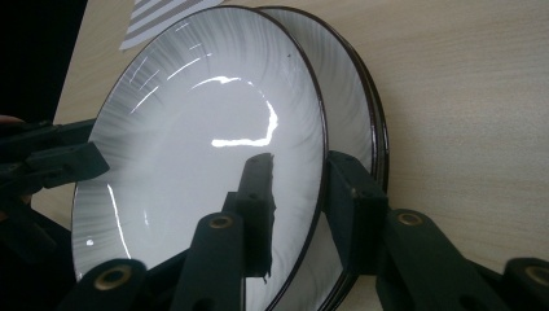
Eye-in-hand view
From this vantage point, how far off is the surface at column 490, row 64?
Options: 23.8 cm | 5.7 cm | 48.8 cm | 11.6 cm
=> 11.6 cm
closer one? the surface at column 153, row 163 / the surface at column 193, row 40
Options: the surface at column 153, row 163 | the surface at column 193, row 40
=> the surface at column 193, row 40
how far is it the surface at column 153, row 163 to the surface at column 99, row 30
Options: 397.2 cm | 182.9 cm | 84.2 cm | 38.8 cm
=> 38.8 cm
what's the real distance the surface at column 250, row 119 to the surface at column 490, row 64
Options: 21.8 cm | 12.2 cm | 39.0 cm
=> 12.2 cm
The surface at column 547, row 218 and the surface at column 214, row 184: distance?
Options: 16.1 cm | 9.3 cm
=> 16.1 cm
